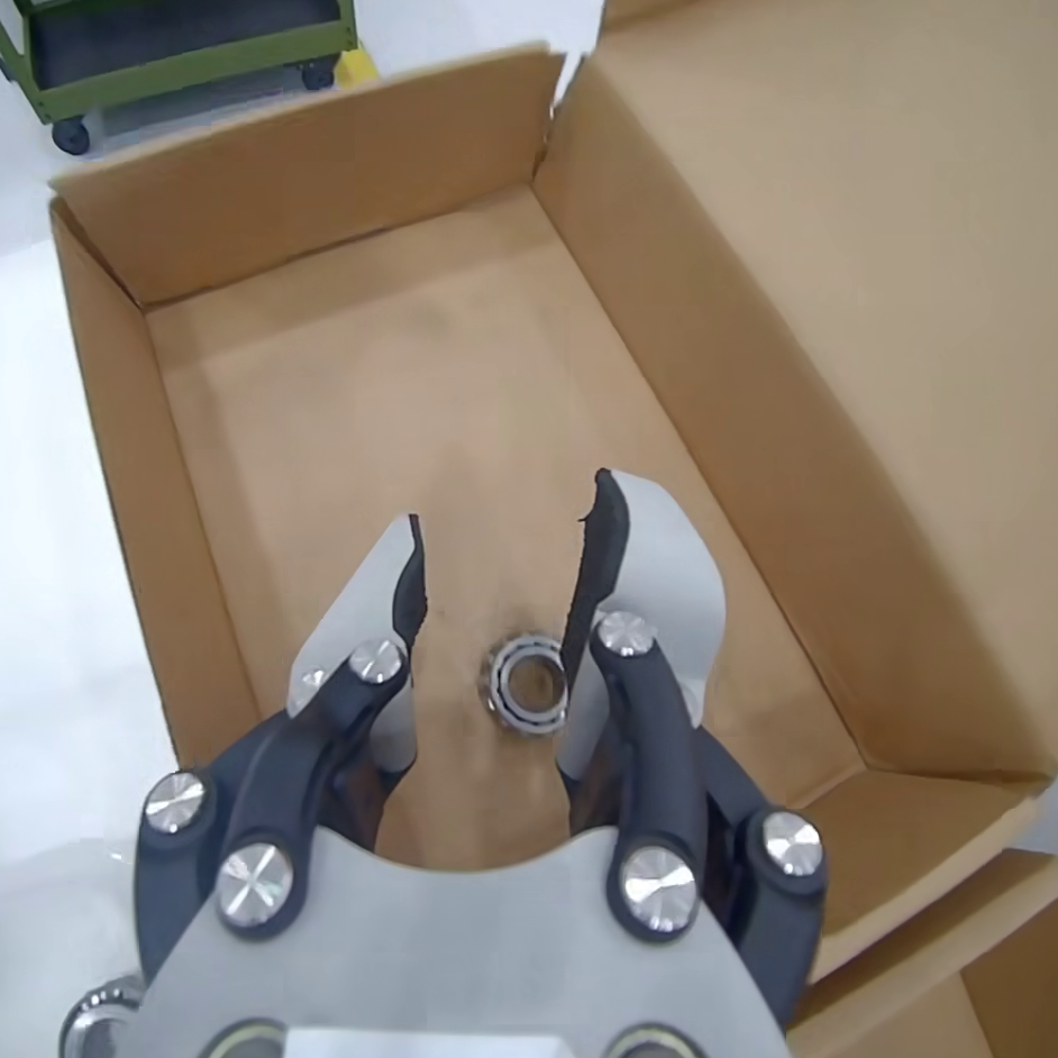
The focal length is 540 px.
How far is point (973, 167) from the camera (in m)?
0.167
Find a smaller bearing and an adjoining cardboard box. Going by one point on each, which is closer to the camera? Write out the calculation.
Smaller bearing: pixel (521, 681), depth ≈ 18.6 cm
Adjoining cardboard box: pixel (895, 310), depth ≈ 16.2 cm
Compare the depths: 16.2 < 18.6
Closer to the camera: adjoining cardboard box
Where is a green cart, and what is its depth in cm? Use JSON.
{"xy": [176, 26], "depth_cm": 96.9}
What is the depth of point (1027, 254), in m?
0.157
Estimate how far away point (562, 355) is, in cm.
23.5
